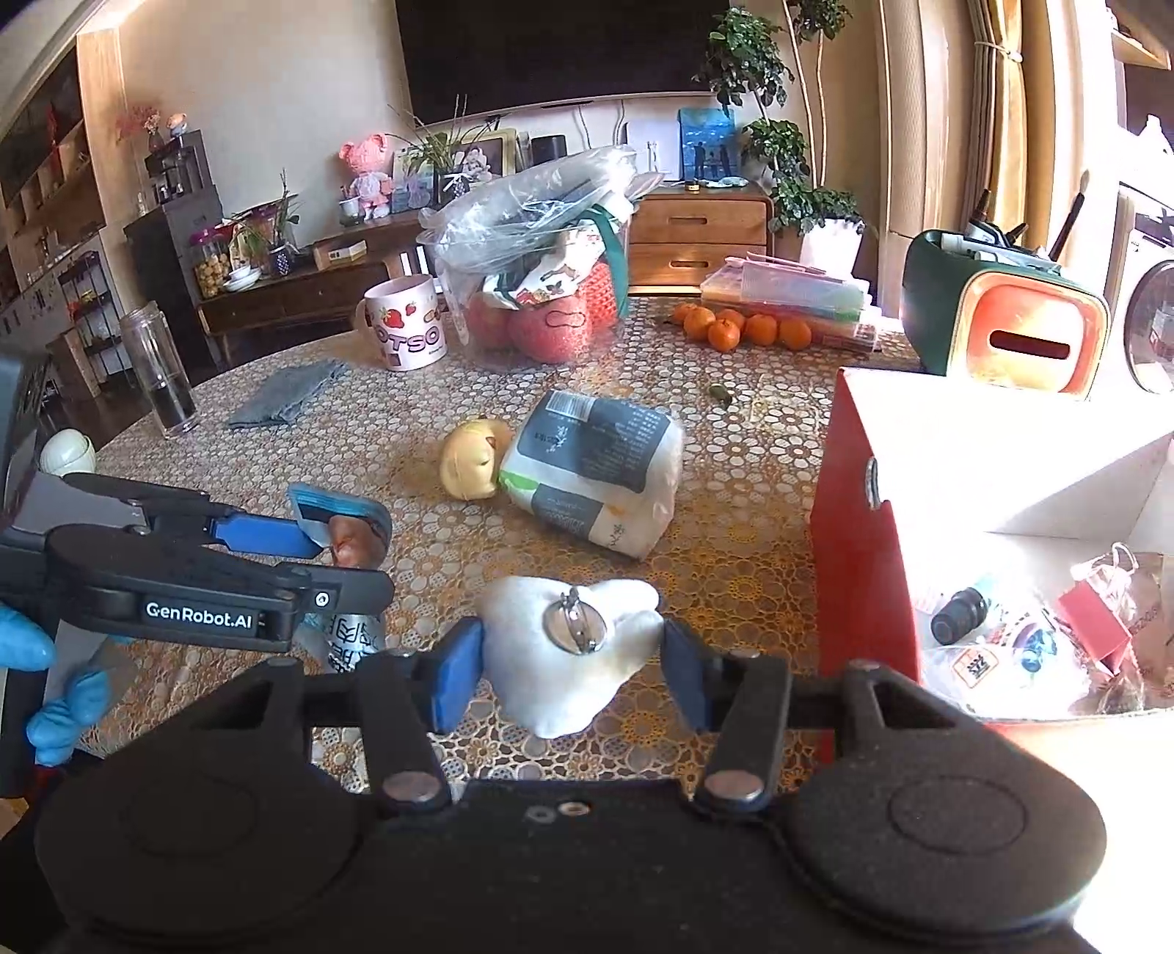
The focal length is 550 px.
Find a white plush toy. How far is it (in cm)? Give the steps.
Pixel: (564, 645)
Edge pixels: (566, 734), (570, 585)
Size in the image = √((570 − 566)² + (734 − 585)²) = 149 px
True size ≈ 3.9 cm
Depth = focal length × true size ÷ size in the image = 550 × 3.9 ÷ 149 = 14.4 cm
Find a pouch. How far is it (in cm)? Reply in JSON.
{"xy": [353, 536], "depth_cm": 22.5}
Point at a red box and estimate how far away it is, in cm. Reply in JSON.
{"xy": [859, 558], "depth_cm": 20.9}
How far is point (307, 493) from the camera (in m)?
0.232
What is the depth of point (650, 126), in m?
1.657
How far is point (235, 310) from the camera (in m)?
2.095
